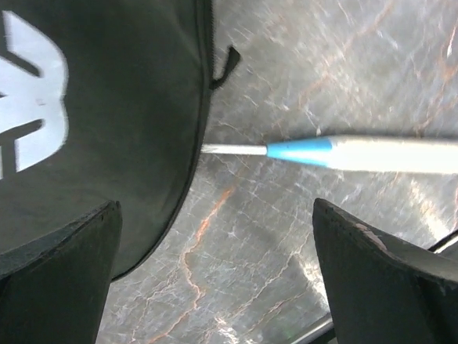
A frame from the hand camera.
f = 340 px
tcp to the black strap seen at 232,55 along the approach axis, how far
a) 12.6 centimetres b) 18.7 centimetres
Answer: a) 12.6 centimetres
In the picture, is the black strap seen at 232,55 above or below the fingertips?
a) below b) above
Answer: b) above
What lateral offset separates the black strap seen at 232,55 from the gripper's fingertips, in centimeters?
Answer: 1.1 centimetres to the right
